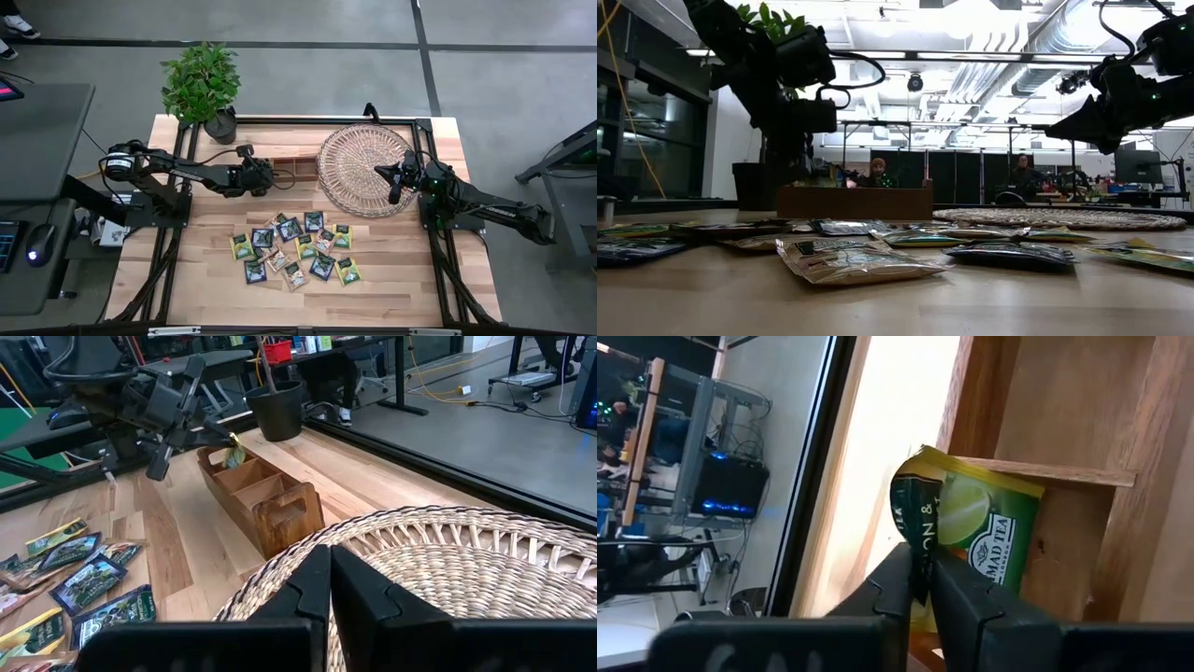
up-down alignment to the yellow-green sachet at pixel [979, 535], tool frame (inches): 0.3 up
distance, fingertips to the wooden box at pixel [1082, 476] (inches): 2.3
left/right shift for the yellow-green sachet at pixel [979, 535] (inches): 0.8 right
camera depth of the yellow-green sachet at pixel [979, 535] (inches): 4.4
